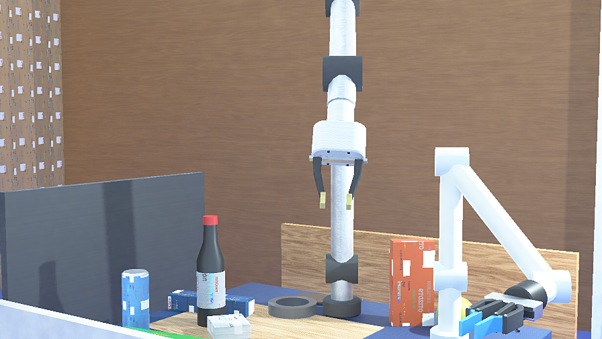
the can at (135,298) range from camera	1.47 metres
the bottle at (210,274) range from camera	1.56 metres
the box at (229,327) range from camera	1.47 metres
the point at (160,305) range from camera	1.95 metres
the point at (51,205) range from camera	1.65 metres
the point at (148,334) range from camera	0.98 metres
